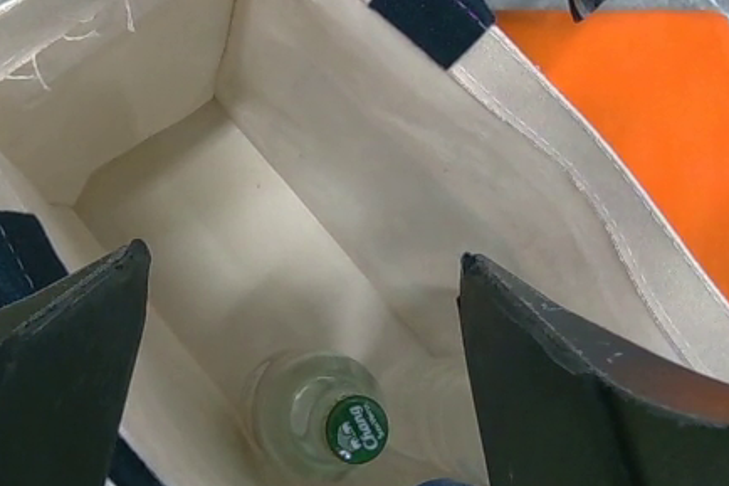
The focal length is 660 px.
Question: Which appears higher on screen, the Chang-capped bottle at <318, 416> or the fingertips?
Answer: the fingertips

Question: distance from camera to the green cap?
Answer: 26.8 cm

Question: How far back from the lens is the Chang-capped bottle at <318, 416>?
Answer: 27.8 cm

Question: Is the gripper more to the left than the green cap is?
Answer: yes

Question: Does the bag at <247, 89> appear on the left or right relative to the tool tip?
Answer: left

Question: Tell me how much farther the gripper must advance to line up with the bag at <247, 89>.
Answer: 21.5 cm

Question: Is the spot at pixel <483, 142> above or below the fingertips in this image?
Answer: above

